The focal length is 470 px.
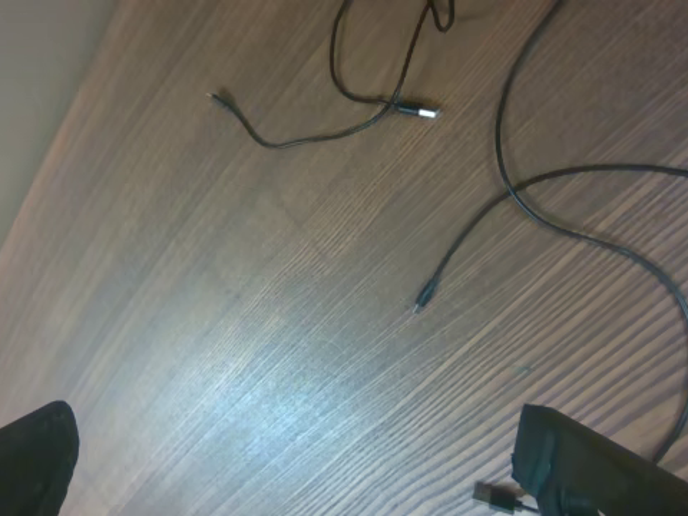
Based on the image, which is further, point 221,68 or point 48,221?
point 48,221

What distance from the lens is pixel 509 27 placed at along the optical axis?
1.119ft

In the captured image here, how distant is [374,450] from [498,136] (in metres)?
0.27

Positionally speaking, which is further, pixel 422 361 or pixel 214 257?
pixel 214 257

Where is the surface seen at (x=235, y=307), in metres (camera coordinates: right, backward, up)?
(-0.107, -0.450, -0.049)

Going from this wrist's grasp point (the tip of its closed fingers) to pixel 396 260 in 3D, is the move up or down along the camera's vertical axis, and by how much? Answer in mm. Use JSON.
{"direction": "up", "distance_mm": 33}

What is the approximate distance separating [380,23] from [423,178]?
132mm

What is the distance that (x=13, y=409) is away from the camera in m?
0.62

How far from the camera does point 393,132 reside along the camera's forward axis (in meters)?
0.38

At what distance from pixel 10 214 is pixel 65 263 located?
0.419 ft

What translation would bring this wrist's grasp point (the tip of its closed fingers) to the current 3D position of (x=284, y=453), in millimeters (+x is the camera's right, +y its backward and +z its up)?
(-48, -342, -151)

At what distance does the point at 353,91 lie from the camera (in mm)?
390

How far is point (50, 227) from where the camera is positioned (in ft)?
1.84

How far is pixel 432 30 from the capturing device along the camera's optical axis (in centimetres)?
36.2

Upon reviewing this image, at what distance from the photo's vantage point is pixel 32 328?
59.0 centimetres

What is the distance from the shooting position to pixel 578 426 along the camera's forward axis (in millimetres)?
85

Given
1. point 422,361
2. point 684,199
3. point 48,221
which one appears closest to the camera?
point 684,199

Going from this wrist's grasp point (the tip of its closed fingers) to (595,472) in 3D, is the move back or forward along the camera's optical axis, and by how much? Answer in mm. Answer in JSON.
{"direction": "back", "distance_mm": 18}

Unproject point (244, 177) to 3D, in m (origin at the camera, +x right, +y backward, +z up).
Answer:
(-0.096, -0.438, 0.077)

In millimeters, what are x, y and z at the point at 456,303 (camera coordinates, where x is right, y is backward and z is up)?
(85, -366, -35)

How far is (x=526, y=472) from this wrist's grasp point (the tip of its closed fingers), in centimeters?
4.6

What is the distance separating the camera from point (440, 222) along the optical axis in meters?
0.37

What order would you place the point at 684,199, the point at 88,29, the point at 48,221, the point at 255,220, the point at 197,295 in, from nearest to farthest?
1. the point at 684,199
2. the point at 255,220
3. the point at 197,295
4. the point at 88,29
5. the point at 48,221

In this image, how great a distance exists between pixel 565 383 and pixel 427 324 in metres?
0.10

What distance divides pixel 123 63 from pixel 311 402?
415 millimetres

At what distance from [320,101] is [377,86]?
5.2 centimetres
